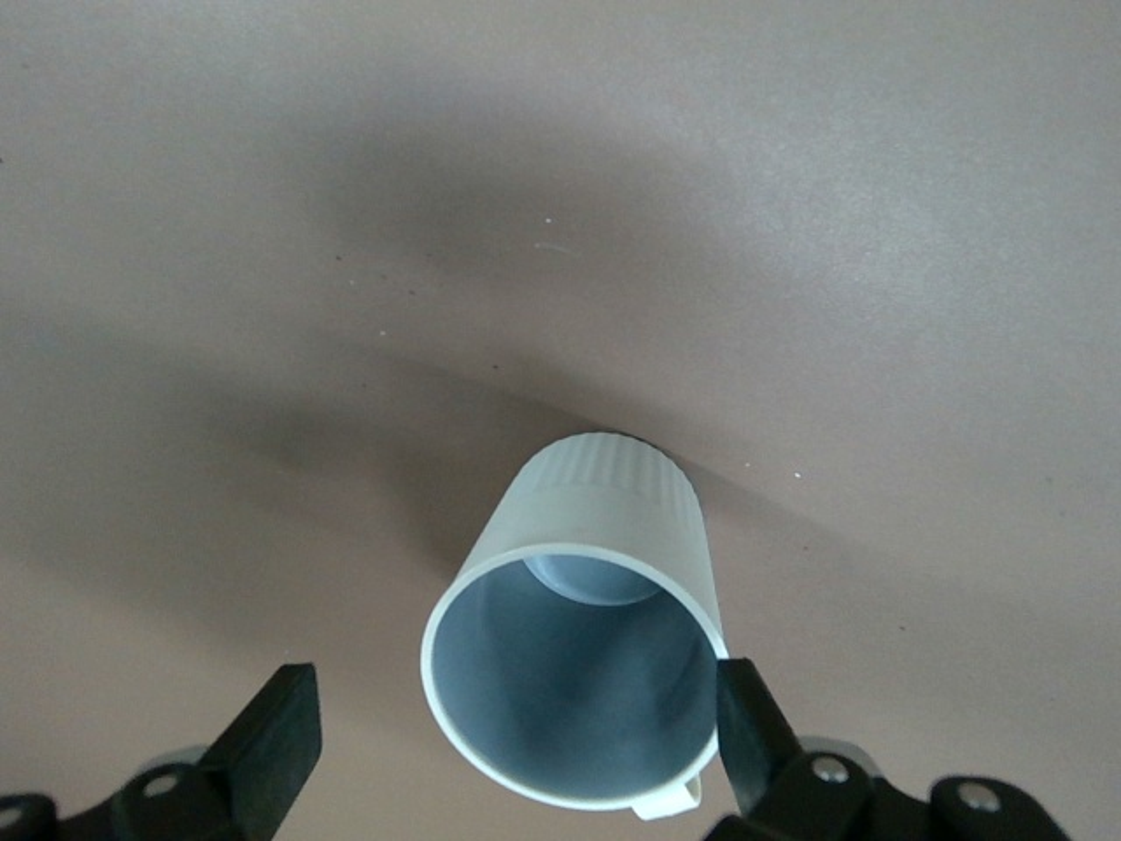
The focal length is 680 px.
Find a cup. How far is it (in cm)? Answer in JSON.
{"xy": [573, 643], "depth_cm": 24.5}
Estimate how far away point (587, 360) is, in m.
0.24
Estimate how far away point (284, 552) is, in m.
0.28
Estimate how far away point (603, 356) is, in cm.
23.6
